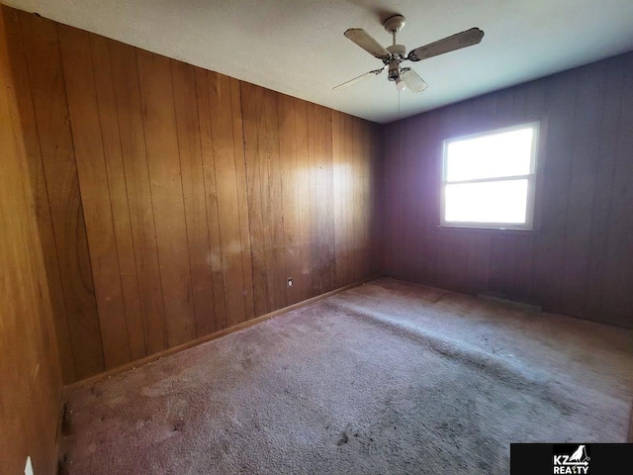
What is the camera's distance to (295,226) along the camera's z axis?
309cm

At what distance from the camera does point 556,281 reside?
273cm

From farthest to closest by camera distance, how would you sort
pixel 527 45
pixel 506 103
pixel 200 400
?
pixel 506 103
pixel 527 45
pixel 200 400

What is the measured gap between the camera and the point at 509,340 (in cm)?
224

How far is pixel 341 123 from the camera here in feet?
11.6

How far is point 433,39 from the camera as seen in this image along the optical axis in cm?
195

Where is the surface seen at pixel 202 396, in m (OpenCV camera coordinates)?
(-0.78, 1.09, 1.70)

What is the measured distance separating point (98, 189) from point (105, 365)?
4.43ft

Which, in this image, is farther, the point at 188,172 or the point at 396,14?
the point at 188,172

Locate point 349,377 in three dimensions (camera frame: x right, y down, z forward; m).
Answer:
(0.25, 1.03, 1.84)

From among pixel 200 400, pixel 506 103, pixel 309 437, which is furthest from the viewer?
pixel 506 103

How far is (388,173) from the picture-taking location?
414cm

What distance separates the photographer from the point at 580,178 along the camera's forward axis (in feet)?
8.29

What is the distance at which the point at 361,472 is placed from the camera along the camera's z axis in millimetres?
1170

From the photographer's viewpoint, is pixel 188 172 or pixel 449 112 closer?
pixel 188 172

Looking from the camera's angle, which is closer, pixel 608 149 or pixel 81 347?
pixel 81 347

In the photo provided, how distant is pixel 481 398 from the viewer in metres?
1.60

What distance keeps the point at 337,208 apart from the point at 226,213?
1.62 m

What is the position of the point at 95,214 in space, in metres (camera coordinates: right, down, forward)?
(-1.64, -0.17, 1.84)

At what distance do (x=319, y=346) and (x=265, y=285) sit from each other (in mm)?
967

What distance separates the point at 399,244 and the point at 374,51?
298 cm

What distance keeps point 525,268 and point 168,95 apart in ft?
13.5

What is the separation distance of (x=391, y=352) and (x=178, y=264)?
2.03 metres
